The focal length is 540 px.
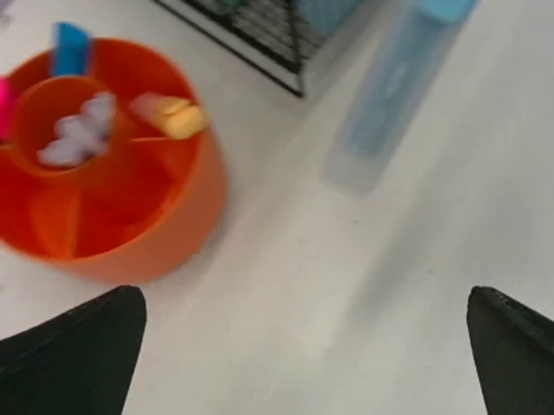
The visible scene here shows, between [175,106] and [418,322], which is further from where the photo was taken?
[418,322]

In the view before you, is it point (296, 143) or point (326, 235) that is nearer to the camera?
point (326, 235)

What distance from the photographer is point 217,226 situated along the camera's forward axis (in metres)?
0.410

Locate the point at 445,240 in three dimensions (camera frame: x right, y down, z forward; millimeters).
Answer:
(121, 24, 383)

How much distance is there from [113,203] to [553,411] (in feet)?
1.002

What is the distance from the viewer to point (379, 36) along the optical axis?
1.471ft

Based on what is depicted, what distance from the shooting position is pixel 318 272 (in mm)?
388

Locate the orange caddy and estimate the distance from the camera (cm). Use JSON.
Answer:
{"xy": [92, 183], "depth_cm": 32.1}

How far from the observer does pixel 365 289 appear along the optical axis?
37.9 cm

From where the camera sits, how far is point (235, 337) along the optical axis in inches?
14.95

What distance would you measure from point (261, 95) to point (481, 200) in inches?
7.49

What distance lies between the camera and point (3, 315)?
407 millimetres

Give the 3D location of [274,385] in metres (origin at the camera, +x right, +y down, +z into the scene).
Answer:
(-0.002, 0.121, 0.365)

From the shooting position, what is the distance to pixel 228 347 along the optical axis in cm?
37.8

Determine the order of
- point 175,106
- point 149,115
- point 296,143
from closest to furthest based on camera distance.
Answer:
point 175,106 < point 149,115 < point 296,143

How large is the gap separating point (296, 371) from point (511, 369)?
0.272 metres

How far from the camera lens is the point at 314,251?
393 mm

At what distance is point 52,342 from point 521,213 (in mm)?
356
